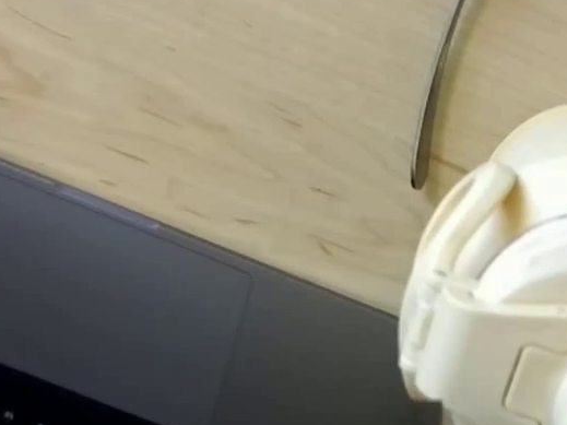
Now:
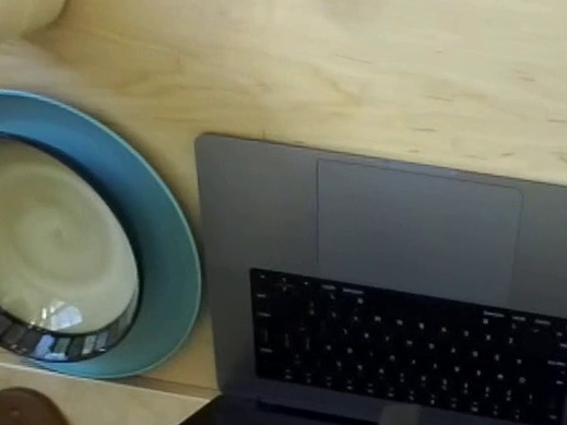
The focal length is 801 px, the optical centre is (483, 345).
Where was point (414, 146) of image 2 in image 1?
[110, 177]
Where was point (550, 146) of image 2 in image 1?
[306, 225]
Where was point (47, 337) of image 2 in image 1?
out of view
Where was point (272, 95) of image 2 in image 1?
out of view
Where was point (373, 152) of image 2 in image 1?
[47, 169]
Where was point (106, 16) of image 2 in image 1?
out of view
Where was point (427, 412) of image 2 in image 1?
out of view
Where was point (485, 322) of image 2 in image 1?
out of view
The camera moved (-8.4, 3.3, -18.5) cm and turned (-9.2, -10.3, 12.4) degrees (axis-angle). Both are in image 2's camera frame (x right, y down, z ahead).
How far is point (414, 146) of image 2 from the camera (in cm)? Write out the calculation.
In image 1: (110, 177)
Lens distortion: small
Corrected for the turn = (110, 177) rotated by (9.2, 10.3, -12.4) degrees = (223, 122)
Shift in x = 223 - 414 = -191 px
Pixels from centre = 223 - 483 = -260 px
Depth = (focal length * move right - pixels from centre * move ahead) / shift = (801 * (-8.4) - (-260) * (-18.5)) / (-191) = (-6728.4 - 4810) / (-191) = -11538.4 / (-191) = 60.4 cm
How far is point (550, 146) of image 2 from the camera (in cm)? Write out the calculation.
In image 1: (306, 225)
Lens distortion: small
Corrected for the turn = (306, 225) rotated by (9.2, 10.3, -12.4) degrees = (413, 121)
Shift in x = 413 - 550 = -137 px
Pixels from centre = 413 - 483 = -70 px
Depth = (focal length * move right - pixels from centre * move ahead) / shift = (801 * (-8.4) - (-70) * (-18.5)) / (-137) = (-6728.4 - 1295) / (-137) = -8023.4 / (-137) = 58.6 cm
